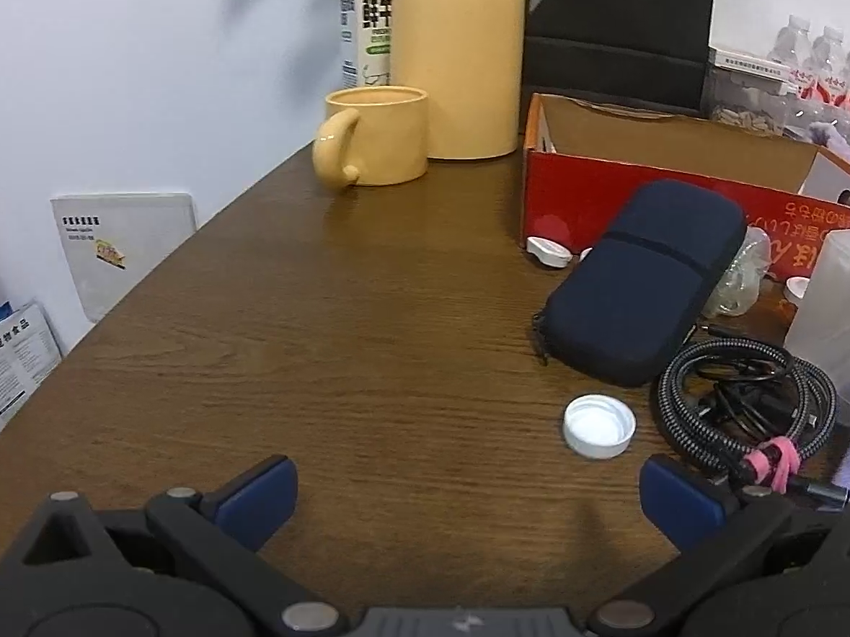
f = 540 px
The white bottle cap at <599, 426> has a width of 3 centimetres.
The distance from the camera to the white bottle cap at <599, 426> is 22 centimetres.
